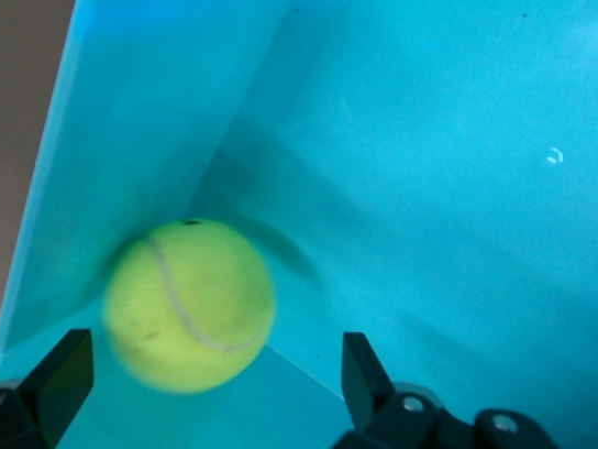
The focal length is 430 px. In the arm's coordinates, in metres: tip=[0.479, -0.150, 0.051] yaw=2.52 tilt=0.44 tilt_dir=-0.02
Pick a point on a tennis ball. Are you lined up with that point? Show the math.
Tennis ball: at (188, 303)
Going straight down, the gripper lands at: (220, 341)
Gap right in the image ≈ -0.006 m
Gap up in the image ≈ 0.024 m
Image right, in the arm's axes = (cos(yaw), sin(yaw)) = (cos(2.52), sin(2.52)) = (-0.813, 0.582)
Image up, in the arm's axes = (-sin(yaw), cos(yaw)) = (-0.582, -0.813)
Move = gap right × image right + gap up × image up = -0.006 × (-0.813, 0.582) + 0.024 × (-0.582, -0.813) = (-0.009, -0.023) m
New position = tip + move = (0.479, -0.150) + (-0.009, -0.023) = (0.470, -0.173) m
Length of the move = √((-0.009)² + (-0.023)²) = 0.025 m
Lined up (within 0.02 m)? 0.025 ≥ 0.02, so no
